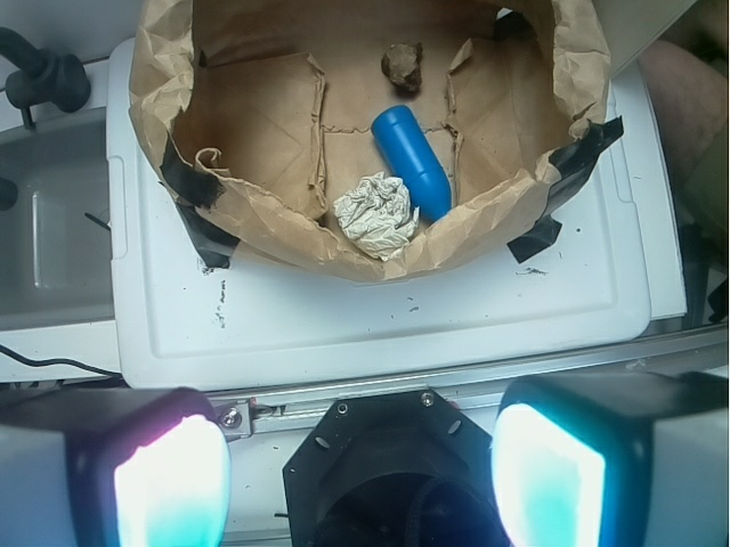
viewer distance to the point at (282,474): 25 centimeters
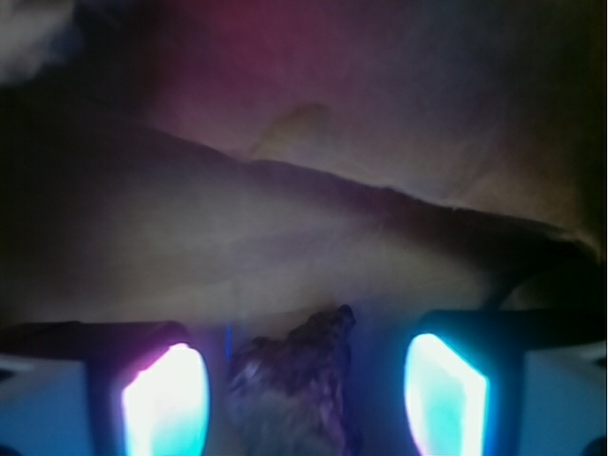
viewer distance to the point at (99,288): 9 centimeters
